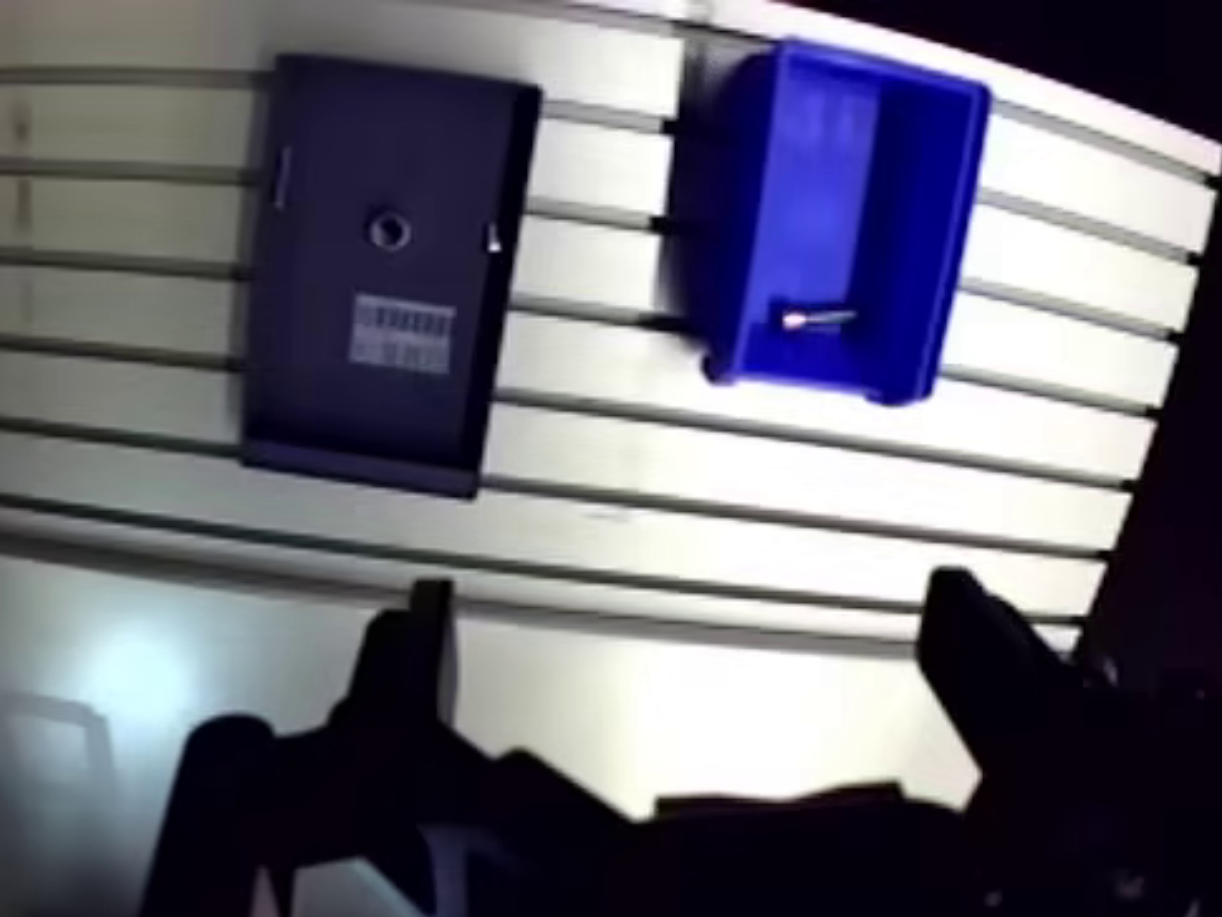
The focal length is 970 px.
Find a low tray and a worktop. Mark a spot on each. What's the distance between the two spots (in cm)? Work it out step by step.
Low tray: at (385, 263), depth ≈ 47.0 cm
Worktop: at (720, 506), depth ≈ 53.5 cm
Gap in the image plane ≈ 21.6 cm
Depth gap = 53.5 - 47.0 = 6.5 cm
Straight-line distance = √(gap in the image plane² + depth gap²) = √(21.6² + 6.5²) = 22.6 cm
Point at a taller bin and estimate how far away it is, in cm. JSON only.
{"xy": [836, 213], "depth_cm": 46.3}
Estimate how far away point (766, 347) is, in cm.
47.3
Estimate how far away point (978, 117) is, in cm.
37.8
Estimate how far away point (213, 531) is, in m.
0.54
